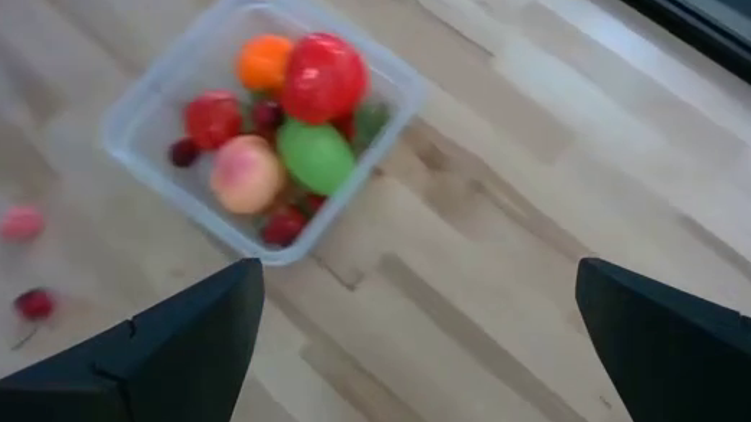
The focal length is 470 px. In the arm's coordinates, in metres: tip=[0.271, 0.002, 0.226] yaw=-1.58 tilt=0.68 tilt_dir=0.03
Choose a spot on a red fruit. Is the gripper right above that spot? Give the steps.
Red fruit: at (214, 111)
Going straight down, the gripper lands at: (417, 329)
Offset right in the picture ≈ -0.146 m
Offset up in the picture ≈ 0.152 m
Picture right, in the arm's axes = (cos(yaw), sin(yaw)) = (cos(-1.58), sin(-1.58)) = (-0.009, -1.000)
Picture up, in the arm's axes = (-sin(yaw), cos(yaw)) = (1.000, -0.009)
Move = offset right · picture right + offset up · picture up = -0.146 · (-0.009, -1.000) + 0.152 · (1.000, -0.009) = (0.153, 0.145) m
New position = tip + move = (0.271, 0.002) + (0.153, 0.145) = (0.424, 0.147) m
Length of the move = √(0.153² + 0.145²) = 0.211 m
Lined up (within 0.02 m)? 0.211 ≥ 0.02, so no
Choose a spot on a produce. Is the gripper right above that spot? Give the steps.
Produce: at (313, 149)
Going straight down, the gripper lands at: (417, 329)
Offset right in the picture ≈ -0.071 m
Offset up in the picture ≈ 0.118 m
Picture right, in the arm's axes = (cos(yaw), sin(yaw)) = (cos(-1.58), sin(-1.58)) = (-0.009, -1.000)
Picture up, in the arm's axes = (-sin(yaw), cos(yaw)) = (1.000, -0.009)
Move = offset right · picture right + offset up · picture up = -0.071 · (-0.009, -1.000) + 0.118 · (1.000, -0.009) = (0.119, 0.070) m
New position = tip + move = (0.271, 0.002) + (0.119, 0.070) = (0.390, 0.072) m
Length of the move = √(0.119² + 0.070²) = 0.138 m
Lined up (within 0.02 m)? 0.138 ≥ 0.02, so no
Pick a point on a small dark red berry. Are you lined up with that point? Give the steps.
Small dark red berry: at (35, 303)
Going straight down, the gripper lands at: (417, 329)
Offset right in the picture ≈ -0.267 m
Offset up in the picture ≈ 0.017 m
Picture right, in the arm's axes = (cos(yaw), sin(yaw)) = (cos(-1.58), sin(-1.58)) = (-0.009, -1.000)
Picture up, in the arm's axes = (-sin(yaw), cos(yaw)) = (1.000, -0.009)
Move = offset right · picture right + offset up · picture up = -0.267 · (-0.009, -1.000) + 0.017 · (1.000, -0.009) = (0.019, 0.267) m
New position = tip + move = (0.271, 0.002) + (0.019, 0.267) = (0.290, 0.269) m
Length of the move = √(0.019² + 0.267²) = 0.268 m
Lined up (within 0.02 m)? 0.268 ≥ 0.02, so no
